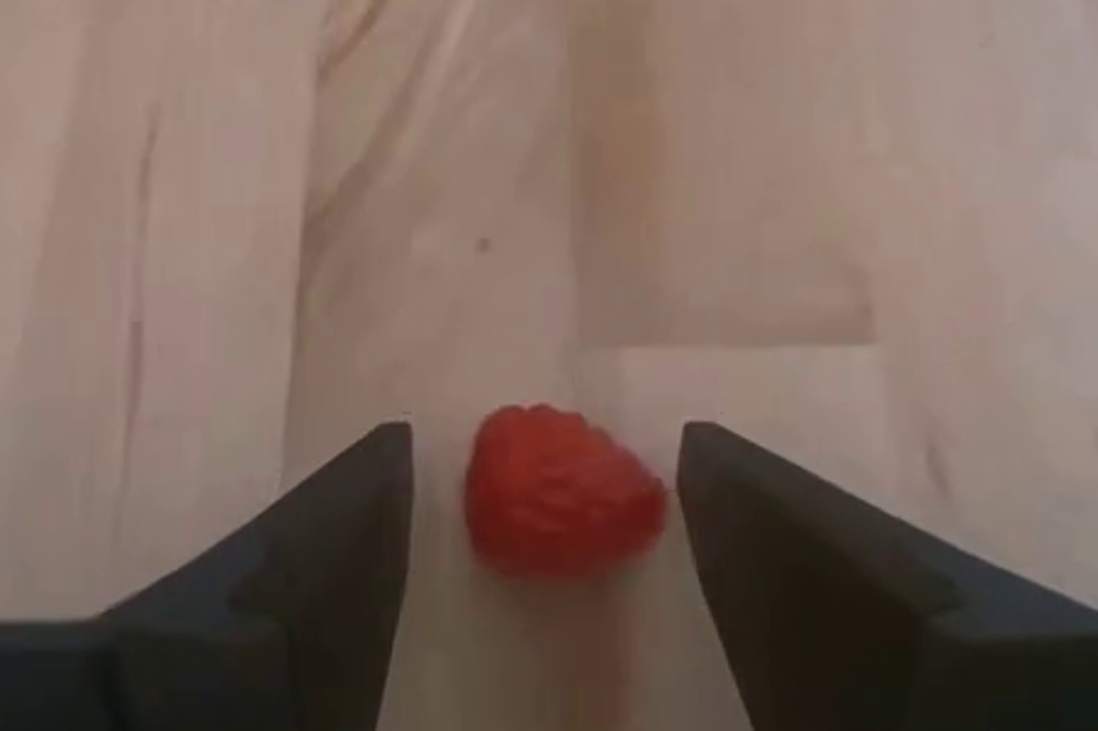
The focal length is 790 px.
the red toy raspberry - width:
28 millimetres
